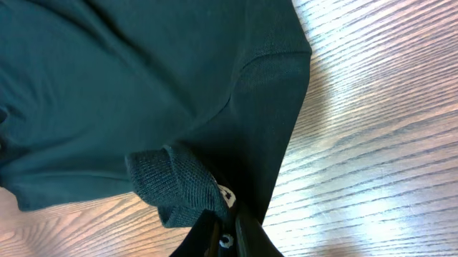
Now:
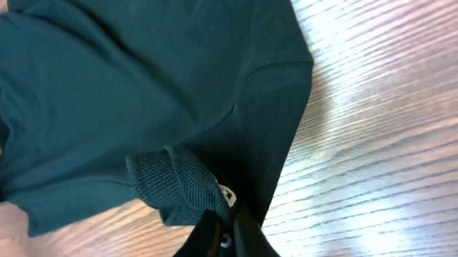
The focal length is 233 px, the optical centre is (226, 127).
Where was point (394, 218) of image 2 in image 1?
[396, 206]
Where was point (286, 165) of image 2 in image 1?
[287, 154]
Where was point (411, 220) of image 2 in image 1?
[413, 207]
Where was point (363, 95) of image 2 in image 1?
[365, 81]
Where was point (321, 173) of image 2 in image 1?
[322, 161]
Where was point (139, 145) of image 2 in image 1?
[137, 137]
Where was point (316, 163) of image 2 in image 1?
[317, 152]
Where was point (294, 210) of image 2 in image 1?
[295, 199]
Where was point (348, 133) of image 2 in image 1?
[350, 120]
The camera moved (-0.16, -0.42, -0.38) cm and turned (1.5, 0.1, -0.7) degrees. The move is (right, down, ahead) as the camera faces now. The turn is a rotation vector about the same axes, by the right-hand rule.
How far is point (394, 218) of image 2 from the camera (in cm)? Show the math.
In image 1: (396, 206)
Lens distortion: small
With the camera's turn undone = (396, 206) rotated by (-1.5, -0.1, 0.7) degrees = (396, 215)
Disparity in y = 215 - 218 = -3 px, too small to triangulate
Depth by eye ~ 20.7 cm
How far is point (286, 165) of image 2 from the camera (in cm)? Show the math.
In image 1: (287, 154)
Lens distortion: small
With the camera's turn undone = (287, 154) rotated by (-1.5, -0.1, 0.7) degrees = (286, 161)
Disparity in y = 161 - 165 = -4 px, too small to triangulate
Depth by eye ~ 23.9 cm
